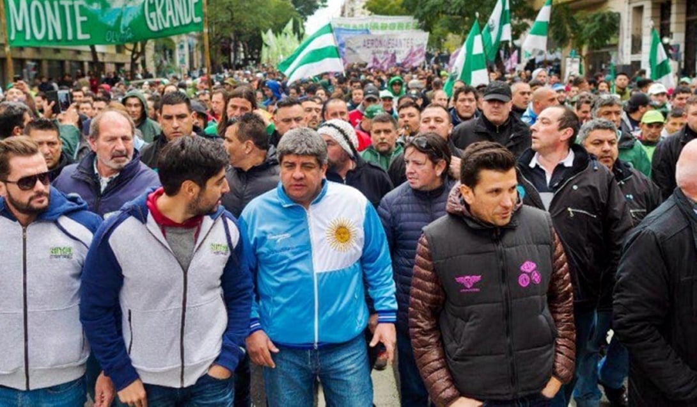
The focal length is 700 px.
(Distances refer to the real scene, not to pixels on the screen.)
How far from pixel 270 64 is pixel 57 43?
28397 mm

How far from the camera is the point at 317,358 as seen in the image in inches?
133

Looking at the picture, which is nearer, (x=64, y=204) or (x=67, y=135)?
(x=64, y=204)

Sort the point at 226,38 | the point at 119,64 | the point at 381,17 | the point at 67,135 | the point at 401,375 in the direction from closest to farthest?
the point at 401,375 → the point at 67,135 → the point at 381,17 → the point at 119,64 → the point at 226,38

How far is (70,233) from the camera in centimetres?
310

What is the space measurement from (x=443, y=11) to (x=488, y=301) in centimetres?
2786

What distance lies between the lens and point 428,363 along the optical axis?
120 inches

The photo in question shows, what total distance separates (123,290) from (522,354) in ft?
5.67

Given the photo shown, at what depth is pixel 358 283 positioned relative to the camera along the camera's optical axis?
3500mm

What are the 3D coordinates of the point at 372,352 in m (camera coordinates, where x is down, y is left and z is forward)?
(0.87, -0.14, 4.09)

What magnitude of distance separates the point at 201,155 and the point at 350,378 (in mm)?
1339

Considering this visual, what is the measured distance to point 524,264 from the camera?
9.81ft

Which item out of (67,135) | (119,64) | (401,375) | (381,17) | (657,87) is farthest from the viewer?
(119,64)

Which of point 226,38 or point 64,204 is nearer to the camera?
point 64,204

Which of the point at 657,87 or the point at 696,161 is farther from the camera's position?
the point at 657,87

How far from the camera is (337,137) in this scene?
15.2 ft

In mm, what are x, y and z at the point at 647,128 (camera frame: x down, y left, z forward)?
(-737, -2932, 6832)

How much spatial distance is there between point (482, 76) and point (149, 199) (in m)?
8.75

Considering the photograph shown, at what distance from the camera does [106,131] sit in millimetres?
4176

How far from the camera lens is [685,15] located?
29.4 m

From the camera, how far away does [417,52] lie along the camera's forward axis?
914 inches

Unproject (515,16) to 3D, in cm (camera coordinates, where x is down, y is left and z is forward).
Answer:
(-788, -704, 2945)

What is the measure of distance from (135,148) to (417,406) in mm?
2351
